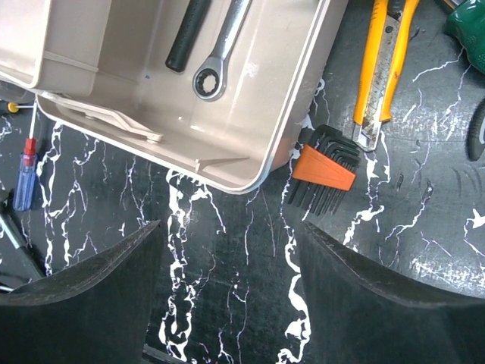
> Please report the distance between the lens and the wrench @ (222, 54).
31.3 cm
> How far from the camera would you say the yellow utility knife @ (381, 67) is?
25.9 cm
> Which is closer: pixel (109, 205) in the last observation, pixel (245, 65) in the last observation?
pixel (245, 65) in the last observation
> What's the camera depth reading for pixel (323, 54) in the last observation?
23.9 cm
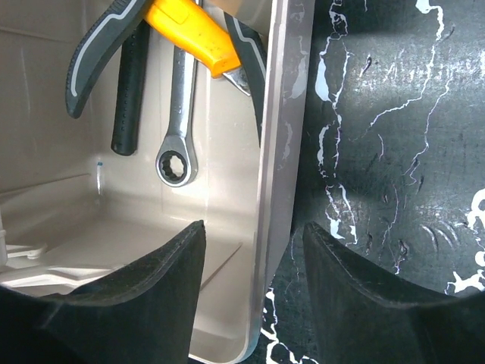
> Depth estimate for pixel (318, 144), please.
22.2 cm
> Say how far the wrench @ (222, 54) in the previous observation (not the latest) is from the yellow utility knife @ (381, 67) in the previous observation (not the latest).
14.2 cm
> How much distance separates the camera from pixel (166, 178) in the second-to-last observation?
35.8 cm
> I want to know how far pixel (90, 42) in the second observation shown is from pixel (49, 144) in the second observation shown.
9.8 cm
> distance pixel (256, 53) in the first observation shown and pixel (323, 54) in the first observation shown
8.7 cm
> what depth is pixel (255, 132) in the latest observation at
23.7 cm
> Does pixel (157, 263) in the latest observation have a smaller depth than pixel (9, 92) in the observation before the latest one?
yes
